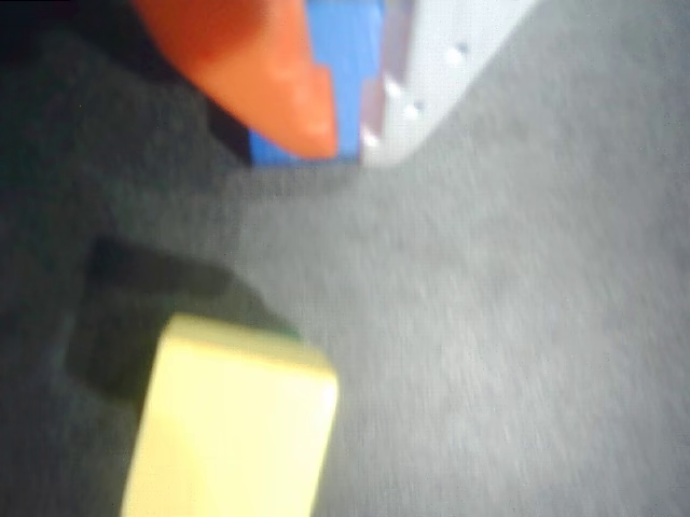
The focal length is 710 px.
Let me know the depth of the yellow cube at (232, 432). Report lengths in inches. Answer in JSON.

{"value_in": 3.3}

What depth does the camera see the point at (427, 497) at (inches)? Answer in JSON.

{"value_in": 4.6}

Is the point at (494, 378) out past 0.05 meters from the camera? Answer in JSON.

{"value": true}

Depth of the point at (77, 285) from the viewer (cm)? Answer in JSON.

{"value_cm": 11.5}

